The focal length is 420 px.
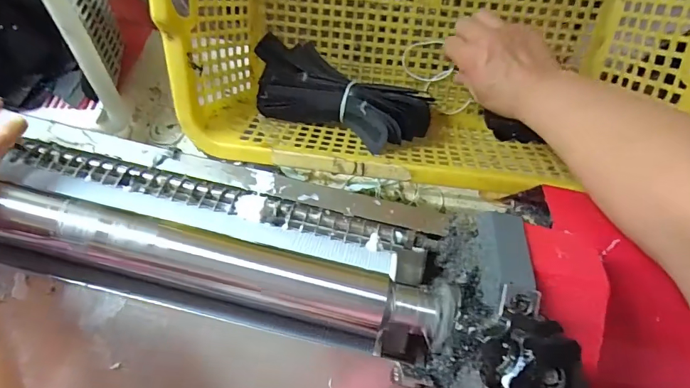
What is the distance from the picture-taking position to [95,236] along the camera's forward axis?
0.967 ft

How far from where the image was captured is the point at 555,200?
342mm

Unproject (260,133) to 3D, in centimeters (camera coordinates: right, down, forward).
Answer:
(-9.5, -6.8, 47.3)

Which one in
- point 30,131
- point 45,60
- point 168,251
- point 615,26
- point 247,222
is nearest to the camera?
point 168,251

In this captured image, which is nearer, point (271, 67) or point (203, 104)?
point (203, 104)

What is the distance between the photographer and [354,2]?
1.627 ft

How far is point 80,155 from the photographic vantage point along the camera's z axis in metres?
0.389

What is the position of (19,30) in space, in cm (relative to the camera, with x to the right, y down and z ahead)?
(-38.7, -19.5, 49.8)

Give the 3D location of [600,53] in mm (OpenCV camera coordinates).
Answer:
(297, -163, 487)

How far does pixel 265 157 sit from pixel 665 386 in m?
0.389

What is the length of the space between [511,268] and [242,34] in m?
0.408

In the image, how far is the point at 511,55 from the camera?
0.402 metres

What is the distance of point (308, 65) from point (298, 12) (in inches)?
2.55

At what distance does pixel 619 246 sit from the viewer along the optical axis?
315mm

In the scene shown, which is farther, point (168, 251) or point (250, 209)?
point (250, 209)

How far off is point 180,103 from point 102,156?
8.9 cm

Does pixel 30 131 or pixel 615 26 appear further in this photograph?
pixel 615 26

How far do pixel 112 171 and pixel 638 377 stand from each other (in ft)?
1.516

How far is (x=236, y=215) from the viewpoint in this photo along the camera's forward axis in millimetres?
361

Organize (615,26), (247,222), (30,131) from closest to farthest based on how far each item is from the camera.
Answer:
(247,222) < (30,131) < (615,26)

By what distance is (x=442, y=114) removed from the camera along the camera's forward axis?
0.536 meters

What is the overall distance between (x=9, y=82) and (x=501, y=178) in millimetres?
576

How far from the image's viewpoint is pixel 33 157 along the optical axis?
38.0 centimetres
